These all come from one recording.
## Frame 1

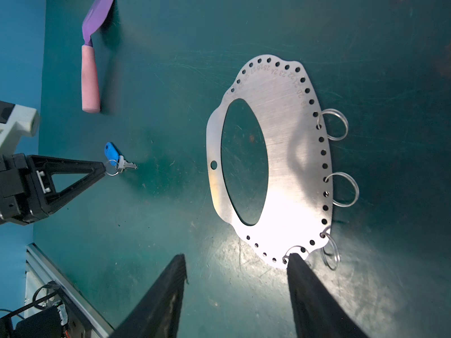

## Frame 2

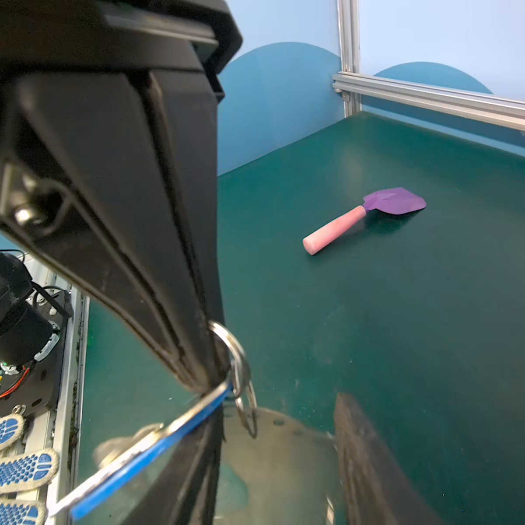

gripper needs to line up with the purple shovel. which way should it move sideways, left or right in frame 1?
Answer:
left
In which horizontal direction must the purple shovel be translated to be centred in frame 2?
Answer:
left
